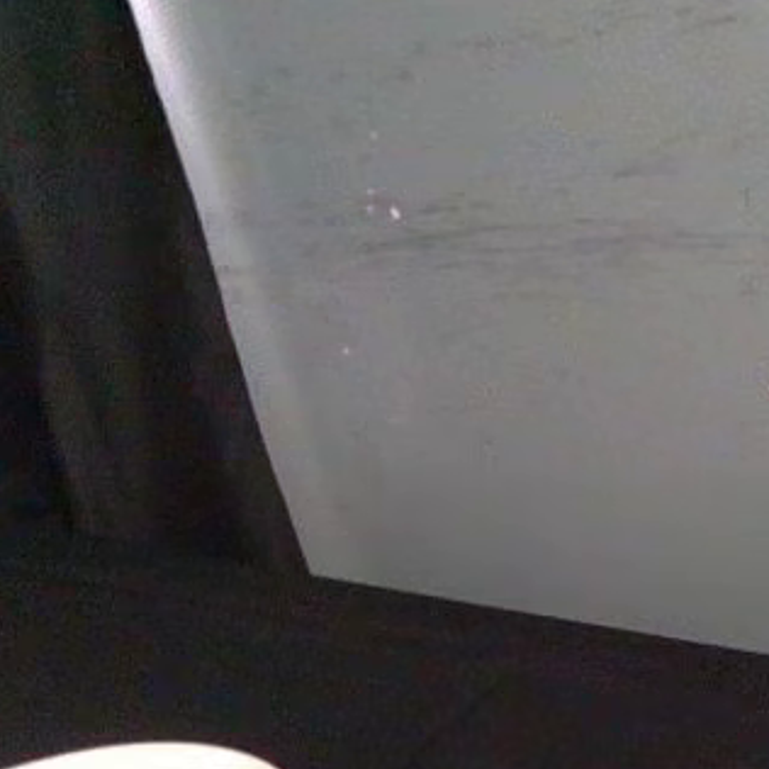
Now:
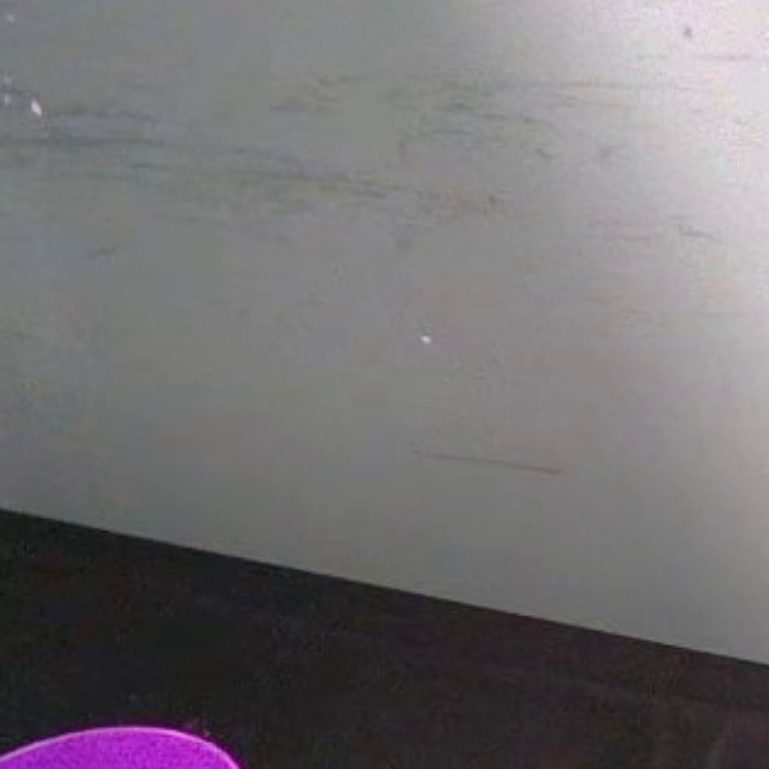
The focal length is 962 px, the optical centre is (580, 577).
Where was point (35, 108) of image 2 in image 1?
[394, 212]
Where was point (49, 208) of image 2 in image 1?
[405, 302]
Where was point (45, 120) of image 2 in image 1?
[402, 222]
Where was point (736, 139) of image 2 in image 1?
out of view
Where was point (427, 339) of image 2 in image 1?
out of view
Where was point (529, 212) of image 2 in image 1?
out of view
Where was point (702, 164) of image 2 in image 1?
out of view
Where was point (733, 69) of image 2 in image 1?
out of view
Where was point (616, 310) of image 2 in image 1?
out of view
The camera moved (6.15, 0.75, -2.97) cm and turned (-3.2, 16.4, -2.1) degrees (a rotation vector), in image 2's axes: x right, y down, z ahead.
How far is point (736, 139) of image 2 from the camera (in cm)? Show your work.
Same point in image 1: out of view, so can't triangulate
Depth by eye: about 60.0 cm
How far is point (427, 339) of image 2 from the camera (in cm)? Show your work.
Same point in image 1: out of view, so can't triangulate
Depth by eye: about 72.1 cm
